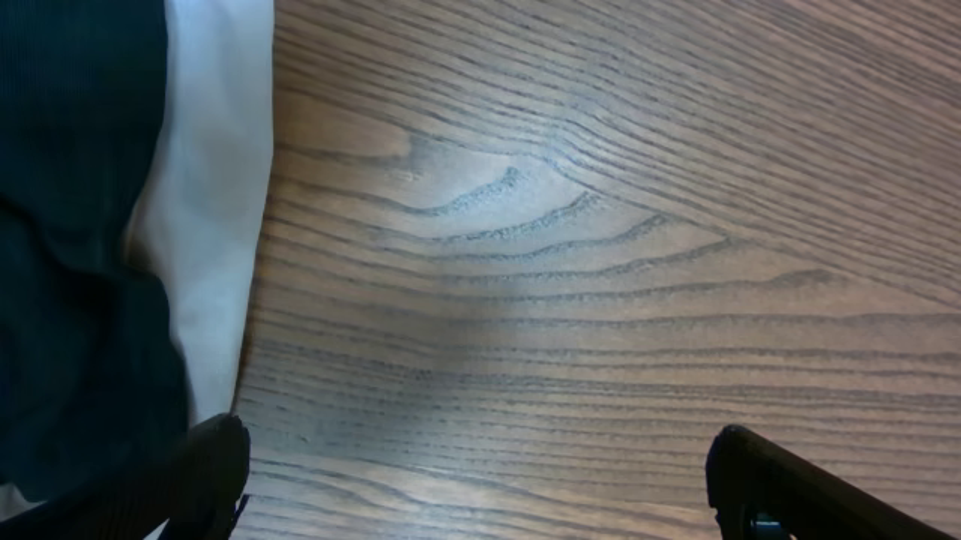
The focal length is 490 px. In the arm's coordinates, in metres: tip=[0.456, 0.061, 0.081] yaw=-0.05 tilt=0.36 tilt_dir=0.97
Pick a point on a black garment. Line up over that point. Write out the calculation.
Black garment: pixel (92, 366)
Going straight down, the gripper lands at: (434, 326)
Error right in the image ≈ -0.097 m
Error up in the image ≈ 0.000 m
Image right, in the arm's axes = (cos(yaw), sin(yaw)) = (cos(-0.05), sin(-0.05)) = (0.999, -0.050)
Image up, in the arm's axes = (-sin(yaw), cos(yaw)) = (0.050, 0.999)
Move = error right × image right + error up × image up = -0.097 × (0.999, -0.050) + 0.000 × (0.050, 0.999) = (-0.097, 0.005) m
Goal = tip + move = (0.456, 0.061) + (-0.097, 0.005) = (0.359, 0.066) m
Distance to move = √((-0.097)² + 0.005²) = 0.097 m
Already lined up (within 0.02 m)? 0.097 ≥ 0.02, so no
